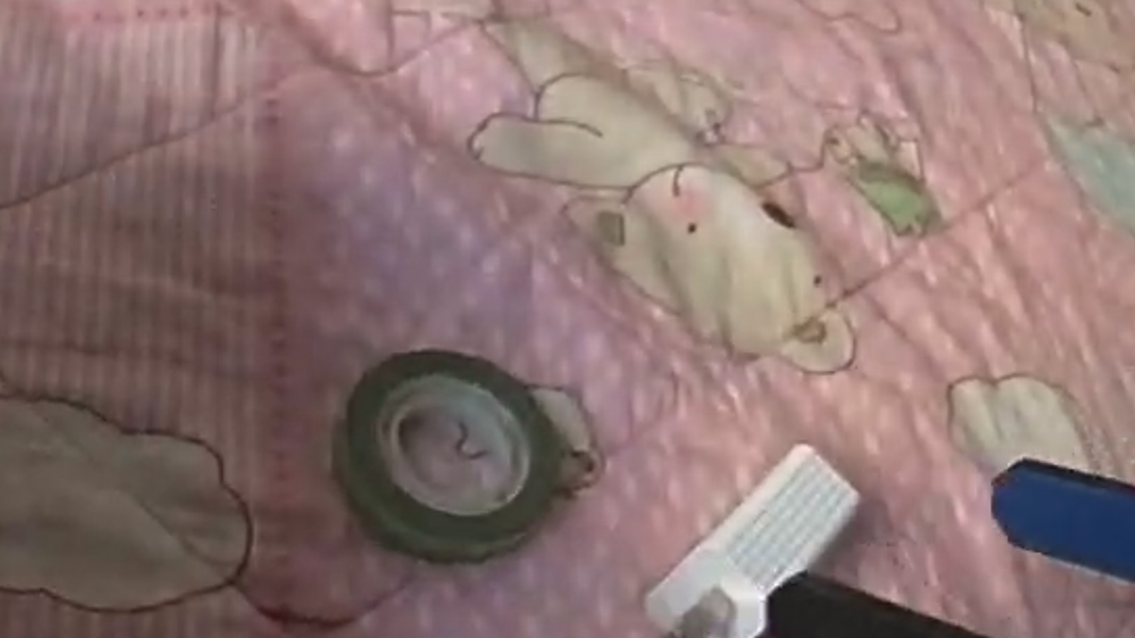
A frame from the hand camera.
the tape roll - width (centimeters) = 5.0
